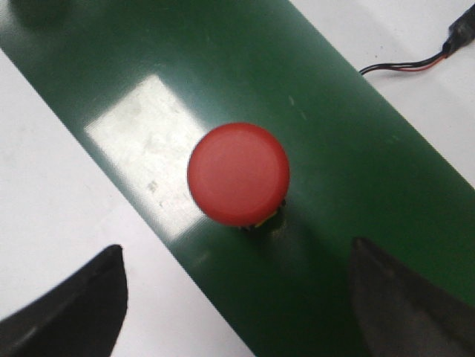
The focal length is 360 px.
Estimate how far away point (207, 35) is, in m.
0.22
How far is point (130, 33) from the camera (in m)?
0.22
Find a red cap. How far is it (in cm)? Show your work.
Location: (237, 175)
Edge pixels: (226, 224), (251, 124)
Size in the image = sqrt((251 - 226)**2 + (224 - 124)**2) = 103 px
Actual size ~ 2.9 cm
Distance = focal length * actual size / size in the image = 360 * 2.9 / 103 = 10.1 cm
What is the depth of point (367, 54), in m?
0.28
